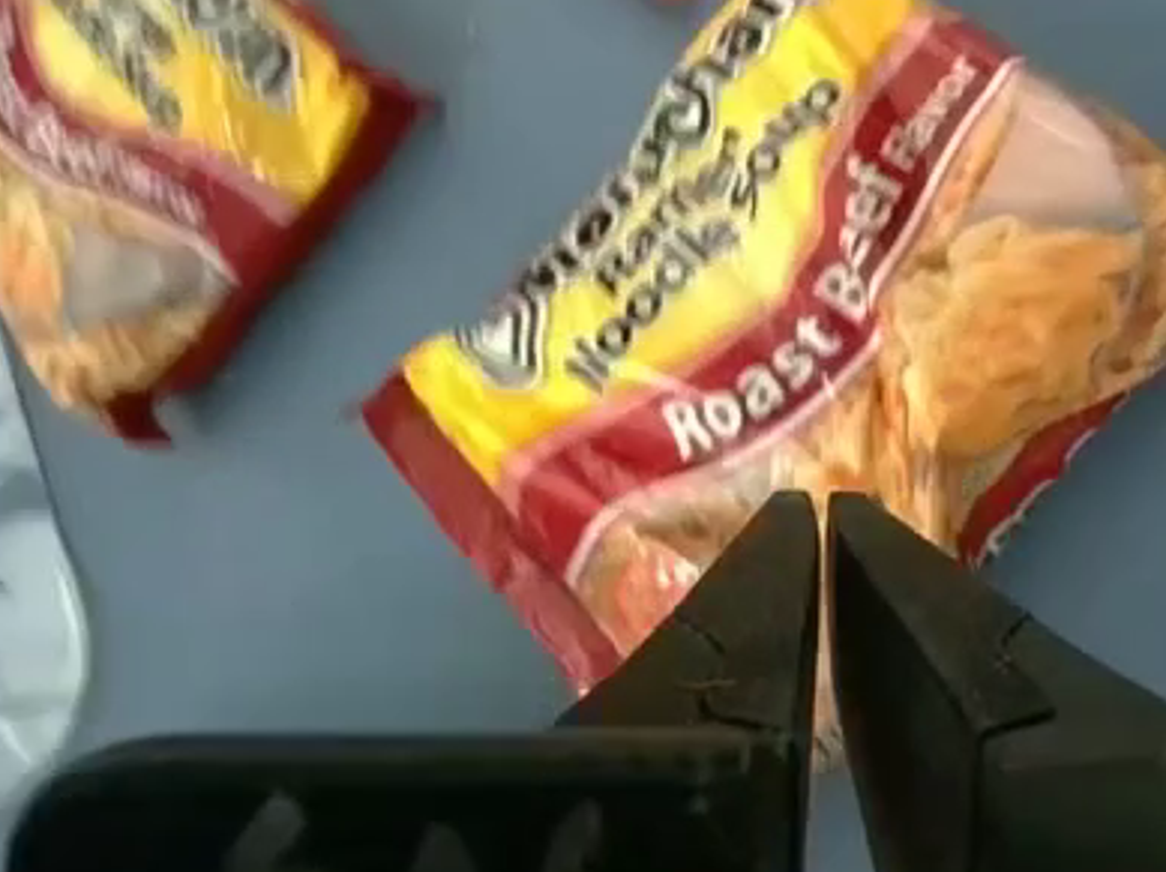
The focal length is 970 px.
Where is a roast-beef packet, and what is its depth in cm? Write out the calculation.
Position in the image: (834, 376)
Edge pixels: (498, 591), (1064, 90)
Apparent size = √((1064 − 498)² + (591 − 90)²) = 756 px
True size ≈ 12.4 cm
Distance from the camera = focal length × true size / apparent size = 970 × 12.4 / 756 = 15.9 cm
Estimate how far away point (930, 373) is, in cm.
14.4
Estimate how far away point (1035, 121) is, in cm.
14.8
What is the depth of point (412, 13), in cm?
24.0
